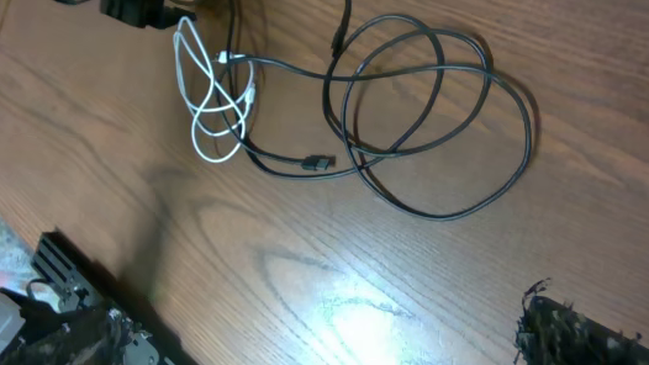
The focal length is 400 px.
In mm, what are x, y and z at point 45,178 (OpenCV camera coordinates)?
(-458, -7, 634)

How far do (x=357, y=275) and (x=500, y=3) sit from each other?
11.13 inches

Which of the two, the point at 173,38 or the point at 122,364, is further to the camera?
the point at 173,38

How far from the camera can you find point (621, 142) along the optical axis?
317mm

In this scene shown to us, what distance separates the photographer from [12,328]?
0.368 meters

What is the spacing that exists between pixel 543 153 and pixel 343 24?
23.3cm

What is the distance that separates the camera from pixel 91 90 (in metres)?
0.598

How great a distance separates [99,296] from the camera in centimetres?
51.4

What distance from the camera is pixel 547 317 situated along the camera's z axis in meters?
0.085

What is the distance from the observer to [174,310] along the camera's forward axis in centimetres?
49.5

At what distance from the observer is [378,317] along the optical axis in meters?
0.385

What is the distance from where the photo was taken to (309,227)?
1.394 feet

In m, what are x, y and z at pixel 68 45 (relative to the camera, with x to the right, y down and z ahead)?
(-0.412, -0.222, 0.631)

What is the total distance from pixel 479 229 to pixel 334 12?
26.7 centimetres

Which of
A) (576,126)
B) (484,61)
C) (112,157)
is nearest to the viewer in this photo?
(576,126)

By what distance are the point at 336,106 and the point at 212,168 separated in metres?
0.173

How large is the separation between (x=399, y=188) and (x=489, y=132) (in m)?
0.093

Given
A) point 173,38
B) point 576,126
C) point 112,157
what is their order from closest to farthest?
point 576,126 → point 173,38 → point 112,157

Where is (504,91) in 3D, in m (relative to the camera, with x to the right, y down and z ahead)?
(0.156, -0.079, 0.356)

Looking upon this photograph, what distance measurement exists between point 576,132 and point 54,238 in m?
0.688

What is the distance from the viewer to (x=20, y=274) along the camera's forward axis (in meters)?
0.994

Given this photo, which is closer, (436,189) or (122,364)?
(436,189)

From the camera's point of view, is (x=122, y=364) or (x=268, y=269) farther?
(x=122, y=364)
